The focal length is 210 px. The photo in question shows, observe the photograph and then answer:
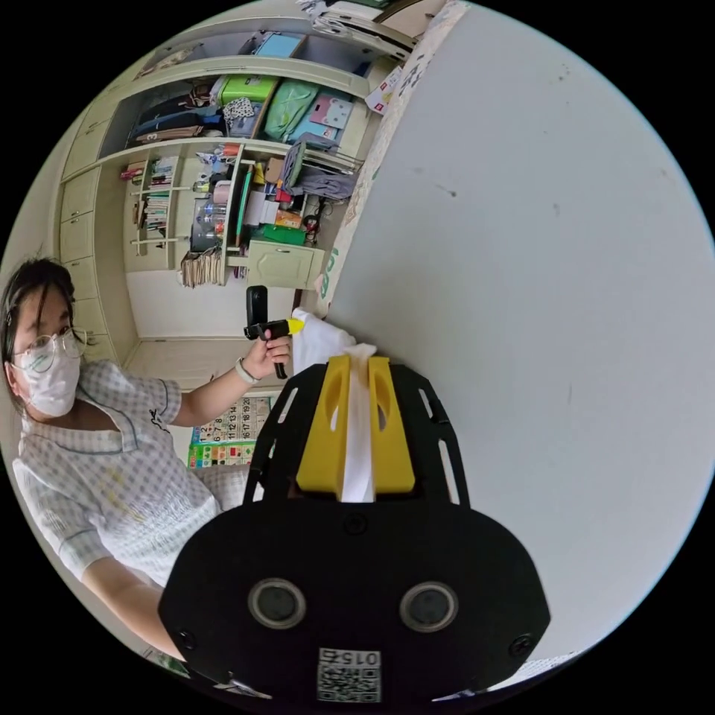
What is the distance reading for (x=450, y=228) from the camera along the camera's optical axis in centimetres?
9.8

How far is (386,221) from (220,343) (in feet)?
9.10

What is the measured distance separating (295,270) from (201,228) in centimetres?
98.6

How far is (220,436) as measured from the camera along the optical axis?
1.43 m

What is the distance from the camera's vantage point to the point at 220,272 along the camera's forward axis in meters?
1.50

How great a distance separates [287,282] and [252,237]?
0.52 metres

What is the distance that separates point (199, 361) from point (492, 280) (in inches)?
105.16

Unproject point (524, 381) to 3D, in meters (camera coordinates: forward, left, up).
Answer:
(0.070, -0.066, -0.007)

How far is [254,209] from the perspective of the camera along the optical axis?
4.589 feet

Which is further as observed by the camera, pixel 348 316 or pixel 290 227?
pixel 290 227

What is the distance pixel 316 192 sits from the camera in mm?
1151

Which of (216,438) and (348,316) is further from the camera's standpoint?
(216,438)

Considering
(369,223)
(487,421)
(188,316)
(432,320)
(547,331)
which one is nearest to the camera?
(547,331)

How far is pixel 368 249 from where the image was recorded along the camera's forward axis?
0.18m

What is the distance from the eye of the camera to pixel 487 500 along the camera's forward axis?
0.08 meters

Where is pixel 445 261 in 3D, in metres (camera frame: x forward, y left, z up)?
(0.104, -0.048, 0.057)

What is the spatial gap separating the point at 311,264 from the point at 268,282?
0.42 metres

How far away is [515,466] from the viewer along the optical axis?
69 mm

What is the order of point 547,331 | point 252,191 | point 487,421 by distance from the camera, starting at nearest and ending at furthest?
point 547,331
point 487,421
point 252,191

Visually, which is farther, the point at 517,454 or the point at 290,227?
the point at 290,227

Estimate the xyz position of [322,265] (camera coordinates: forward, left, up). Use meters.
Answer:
(1.761, 0.331, 0.890)

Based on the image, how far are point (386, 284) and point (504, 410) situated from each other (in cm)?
11.9

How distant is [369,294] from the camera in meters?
0.18
